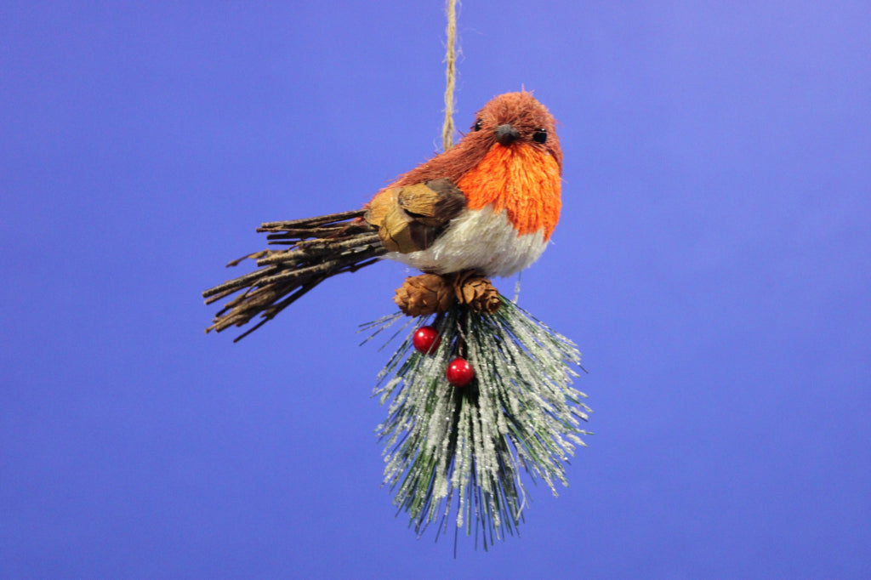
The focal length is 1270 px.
What's your best estimate of how long the small pine cone at pixel (424, 295) is in inches? A rough figure will do. Format: JSON Answer: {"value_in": 1}
